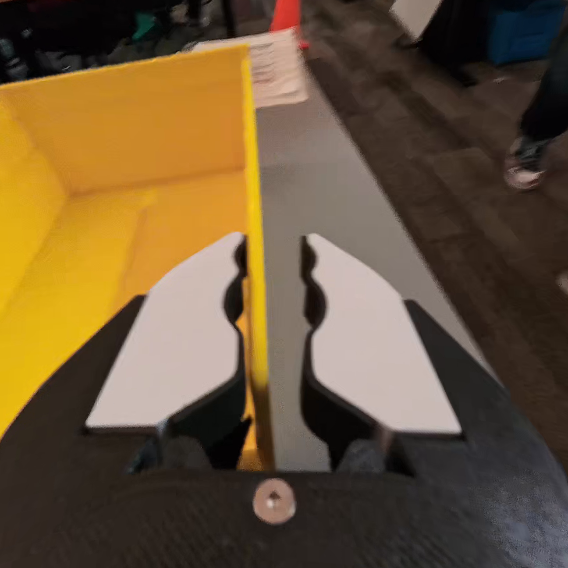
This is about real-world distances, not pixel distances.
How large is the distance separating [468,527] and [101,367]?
0.07 m

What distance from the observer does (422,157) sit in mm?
1551

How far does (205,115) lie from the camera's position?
0.29 metres

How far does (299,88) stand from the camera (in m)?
0.44

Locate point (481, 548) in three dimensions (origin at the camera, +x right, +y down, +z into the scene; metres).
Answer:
(0.026, 0.034, 0.050)

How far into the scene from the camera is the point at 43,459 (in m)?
0.06

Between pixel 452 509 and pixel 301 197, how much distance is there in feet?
0.87

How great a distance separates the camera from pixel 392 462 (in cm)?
6.8

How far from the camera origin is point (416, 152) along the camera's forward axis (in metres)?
1.58

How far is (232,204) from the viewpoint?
0.30 metres

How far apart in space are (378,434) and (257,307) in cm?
5.3

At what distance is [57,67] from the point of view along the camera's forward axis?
2.09 m

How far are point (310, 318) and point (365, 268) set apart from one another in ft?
0.07

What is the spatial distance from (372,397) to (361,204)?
0.23m

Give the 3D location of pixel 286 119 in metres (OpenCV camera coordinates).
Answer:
(0.003, -0.190, 0.390)

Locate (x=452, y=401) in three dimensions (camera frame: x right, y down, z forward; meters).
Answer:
(0.033, 0.023, 0.072)

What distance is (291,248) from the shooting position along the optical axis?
0.848ft
